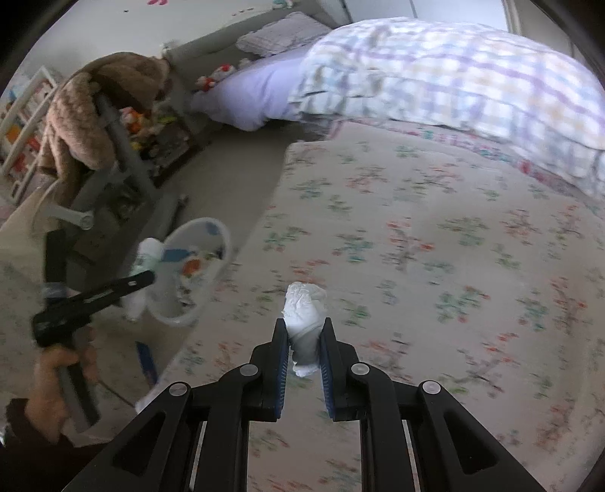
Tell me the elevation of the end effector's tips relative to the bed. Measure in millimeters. ~72 mm
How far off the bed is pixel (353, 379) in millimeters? ~114 mm
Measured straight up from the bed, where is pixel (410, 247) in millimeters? ~0 mm
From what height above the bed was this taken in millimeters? ~195 mm
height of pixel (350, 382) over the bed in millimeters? ~113 mm
